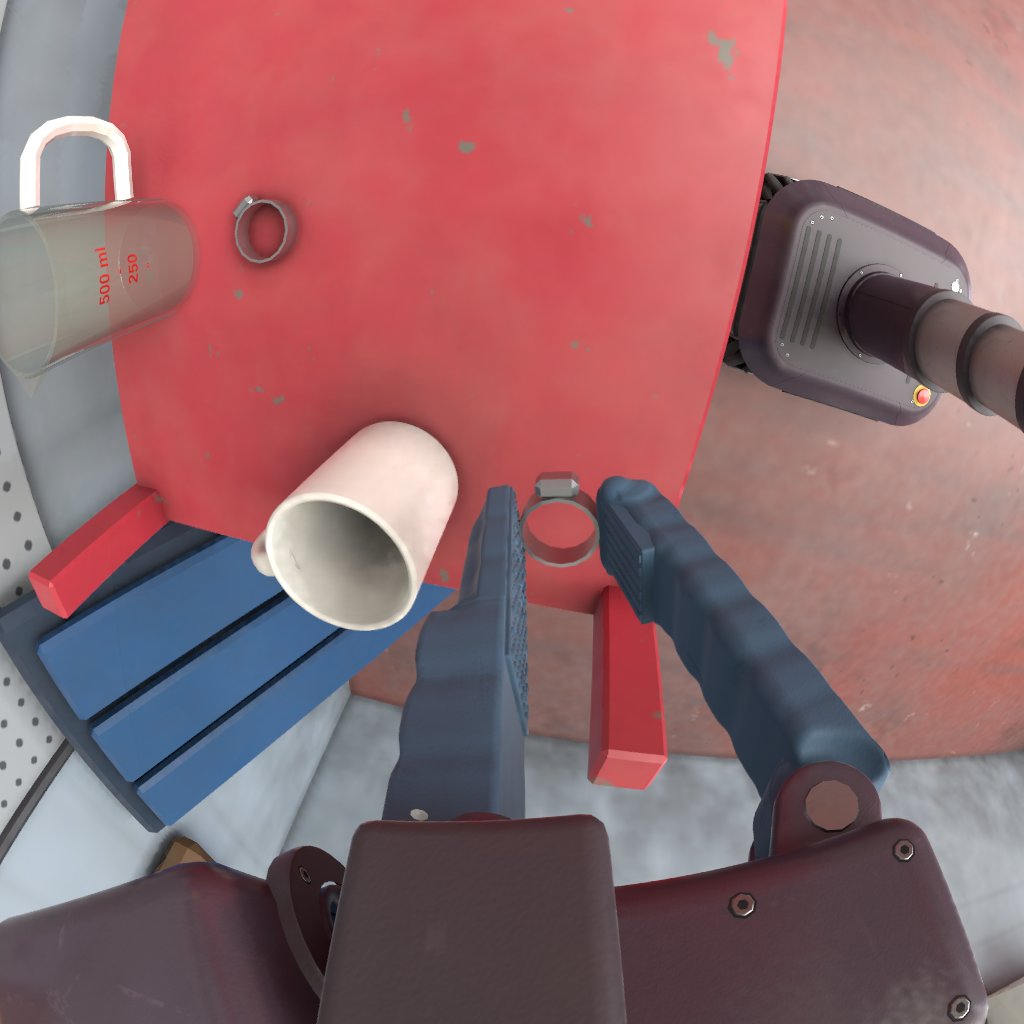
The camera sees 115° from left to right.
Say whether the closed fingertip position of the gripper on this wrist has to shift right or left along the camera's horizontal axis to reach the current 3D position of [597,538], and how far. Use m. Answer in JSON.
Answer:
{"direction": "right", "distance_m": 0.028}

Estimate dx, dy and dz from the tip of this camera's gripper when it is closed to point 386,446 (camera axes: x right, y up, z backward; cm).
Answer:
(-6.8, 3.8, -5.3)

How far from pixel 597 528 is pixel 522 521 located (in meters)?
0.03

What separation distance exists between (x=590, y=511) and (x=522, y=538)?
1.12 inches

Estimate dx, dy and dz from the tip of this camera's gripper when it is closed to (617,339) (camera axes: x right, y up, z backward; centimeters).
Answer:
(5.1, 9.3, -4.6)

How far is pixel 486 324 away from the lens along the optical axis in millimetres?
255

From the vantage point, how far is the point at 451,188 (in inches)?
8.66

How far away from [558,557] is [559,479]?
0.117 ft

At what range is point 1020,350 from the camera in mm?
358

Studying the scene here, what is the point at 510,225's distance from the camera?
227mm

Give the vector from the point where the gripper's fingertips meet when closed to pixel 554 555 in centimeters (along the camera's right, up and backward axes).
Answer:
(1.3, -1.3, 0.0)

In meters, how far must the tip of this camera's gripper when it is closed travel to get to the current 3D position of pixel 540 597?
0.15

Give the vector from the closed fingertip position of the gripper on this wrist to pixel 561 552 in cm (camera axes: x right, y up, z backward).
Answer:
(1.6, -1.2, -0.2)

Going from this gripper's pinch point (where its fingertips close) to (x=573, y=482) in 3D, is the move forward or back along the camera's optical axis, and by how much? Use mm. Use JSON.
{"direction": "back", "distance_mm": 22}

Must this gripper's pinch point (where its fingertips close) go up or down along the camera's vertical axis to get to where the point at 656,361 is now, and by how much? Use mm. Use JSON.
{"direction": "up", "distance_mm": 83}

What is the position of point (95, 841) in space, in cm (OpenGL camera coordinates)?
(-65.9, -52.1, -49.5)

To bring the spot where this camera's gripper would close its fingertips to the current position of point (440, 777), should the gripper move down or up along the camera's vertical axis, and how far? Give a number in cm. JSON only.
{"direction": "down", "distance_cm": 4.6}

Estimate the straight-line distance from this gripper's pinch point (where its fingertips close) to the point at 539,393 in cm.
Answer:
9.7

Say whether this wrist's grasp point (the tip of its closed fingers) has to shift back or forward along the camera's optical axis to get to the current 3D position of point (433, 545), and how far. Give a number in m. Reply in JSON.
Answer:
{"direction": "forward", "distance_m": 0.049}

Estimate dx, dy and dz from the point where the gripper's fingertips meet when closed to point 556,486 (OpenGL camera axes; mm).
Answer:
(12, 13, 22)
